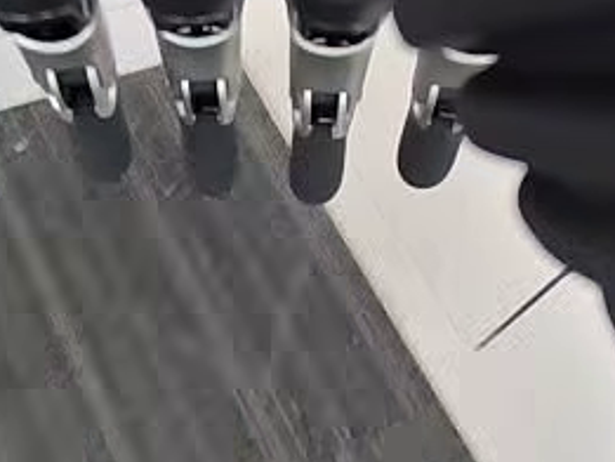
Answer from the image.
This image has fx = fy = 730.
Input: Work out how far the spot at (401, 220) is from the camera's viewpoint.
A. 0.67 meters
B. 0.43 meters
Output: A
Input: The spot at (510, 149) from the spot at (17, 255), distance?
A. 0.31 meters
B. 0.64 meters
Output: B
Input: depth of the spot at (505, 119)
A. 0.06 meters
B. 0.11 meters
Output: A
